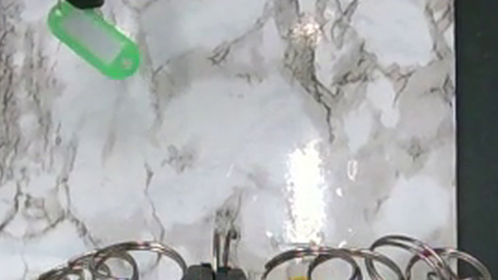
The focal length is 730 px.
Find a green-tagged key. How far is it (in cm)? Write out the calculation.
Position in the image: (97, 39)
Opposite edges: (53, 7), (136, 70)
Span in pixels = √((136 - 53)² + (70 - 7)²) = 104 px
Physical span ≈ 4.8 cm
Depth = focal length × physical span / span in pixels = 730 × 4.8 / 104 = 33.7 cm
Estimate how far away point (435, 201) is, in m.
0.346
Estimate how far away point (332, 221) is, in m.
0.356
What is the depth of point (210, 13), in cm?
40.2
